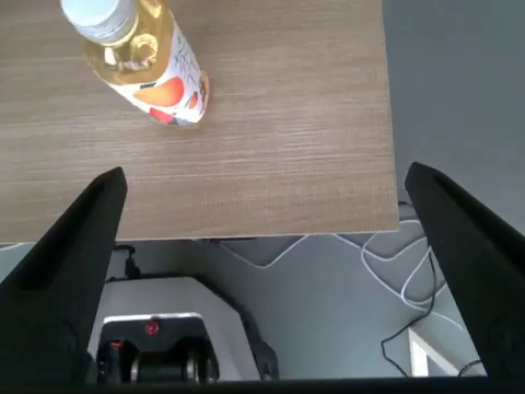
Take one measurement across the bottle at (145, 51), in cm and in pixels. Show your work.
True size ≈ 6.5 cm
Opposite edges: (100, 77), (180, 32)
Size in pixels = √((180 − 100)² + (77 − 32)²) = 92 px
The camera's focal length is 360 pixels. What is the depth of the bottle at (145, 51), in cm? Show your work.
Distance from the camera = focal length × true size / size in pixels = 360 × 6.5 / 92 = 25.4 cm
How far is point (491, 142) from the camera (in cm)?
105.1
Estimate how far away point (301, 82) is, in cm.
36.9
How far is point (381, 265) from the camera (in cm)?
105.5
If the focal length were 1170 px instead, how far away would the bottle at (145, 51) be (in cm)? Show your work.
Distance from the camera = focal length × true size / size in pixels = 1170 × 6.5 / 92 = 82.7 cm
